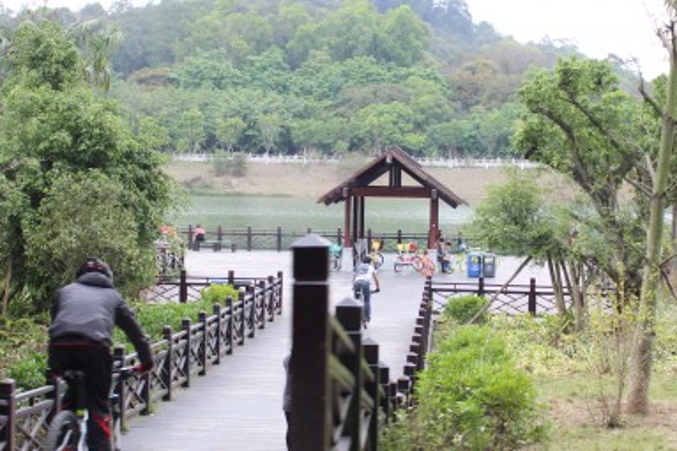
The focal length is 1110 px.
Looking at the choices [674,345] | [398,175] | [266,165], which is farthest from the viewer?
[266,165]

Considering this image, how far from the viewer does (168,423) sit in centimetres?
1266

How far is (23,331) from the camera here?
18.8m

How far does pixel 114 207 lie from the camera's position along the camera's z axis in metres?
19.3

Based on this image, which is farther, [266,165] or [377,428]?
[266,165]

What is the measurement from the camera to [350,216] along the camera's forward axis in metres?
35.0

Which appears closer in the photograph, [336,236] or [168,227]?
[168,227]

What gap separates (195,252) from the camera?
40.2m

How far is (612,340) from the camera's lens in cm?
1446

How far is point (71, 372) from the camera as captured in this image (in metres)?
5.54

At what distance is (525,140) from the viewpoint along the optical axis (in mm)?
20637

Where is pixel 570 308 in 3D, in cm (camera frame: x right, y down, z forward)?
(455, 163, 2153)

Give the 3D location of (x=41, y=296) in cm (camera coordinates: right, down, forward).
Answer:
(-525, 125, 1986)

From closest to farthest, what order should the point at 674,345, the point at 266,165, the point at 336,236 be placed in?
the point at 674,345, the point at 336,236, the point at 266,165

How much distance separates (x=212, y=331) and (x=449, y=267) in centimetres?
1753

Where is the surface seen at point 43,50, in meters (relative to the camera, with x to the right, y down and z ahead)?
(-5.88, -3.49, 22.42)

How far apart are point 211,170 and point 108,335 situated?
61.1 metres

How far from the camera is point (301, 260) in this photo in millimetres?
3739

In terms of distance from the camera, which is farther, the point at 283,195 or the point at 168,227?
the point at 283,195

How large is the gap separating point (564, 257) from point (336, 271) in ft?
42.6

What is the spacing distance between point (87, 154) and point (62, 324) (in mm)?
15071

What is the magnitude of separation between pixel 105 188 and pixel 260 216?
124 feet

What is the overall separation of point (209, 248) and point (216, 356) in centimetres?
2473
